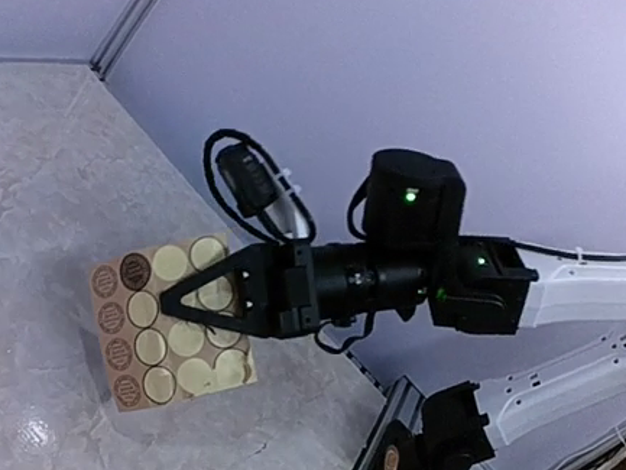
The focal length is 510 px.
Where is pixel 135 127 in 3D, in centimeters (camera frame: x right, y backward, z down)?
(-26.5, -72.6, -16.3)

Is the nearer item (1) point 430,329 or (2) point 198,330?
(2) point 198,330

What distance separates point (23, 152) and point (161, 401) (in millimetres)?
353

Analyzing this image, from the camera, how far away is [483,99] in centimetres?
63.2

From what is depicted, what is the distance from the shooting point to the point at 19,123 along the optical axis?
54.4 centimetres

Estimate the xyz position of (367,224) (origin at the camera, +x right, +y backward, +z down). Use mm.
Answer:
(40, -375, -8)

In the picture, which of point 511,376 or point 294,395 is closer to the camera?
point 511,376

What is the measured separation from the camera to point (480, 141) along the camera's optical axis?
0.64 meters

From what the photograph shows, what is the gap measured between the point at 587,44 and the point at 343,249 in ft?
1.52

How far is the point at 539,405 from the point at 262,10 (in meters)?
0.64

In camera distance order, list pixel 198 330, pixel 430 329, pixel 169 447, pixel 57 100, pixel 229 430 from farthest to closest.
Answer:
pixel 430 329, pixel 57 100, pixel 229 430, pixel 169 447, pixel 198 330

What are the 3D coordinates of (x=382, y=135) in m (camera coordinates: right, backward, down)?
(0.095, -0.691, -0.138)

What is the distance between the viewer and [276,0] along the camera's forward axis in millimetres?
707

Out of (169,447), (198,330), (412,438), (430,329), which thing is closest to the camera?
(198,330)

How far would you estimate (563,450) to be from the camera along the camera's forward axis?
0.68 meters

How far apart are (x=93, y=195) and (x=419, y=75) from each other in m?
0.44

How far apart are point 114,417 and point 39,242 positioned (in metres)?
0.19

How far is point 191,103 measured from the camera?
0.79 meters

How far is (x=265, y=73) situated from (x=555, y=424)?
687mm

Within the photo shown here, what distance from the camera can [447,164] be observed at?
14.33 inches

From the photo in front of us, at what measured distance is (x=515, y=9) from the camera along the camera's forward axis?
1.938 ft

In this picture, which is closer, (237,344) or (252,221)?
(237,344)

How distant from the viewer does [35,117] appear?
0.57 m
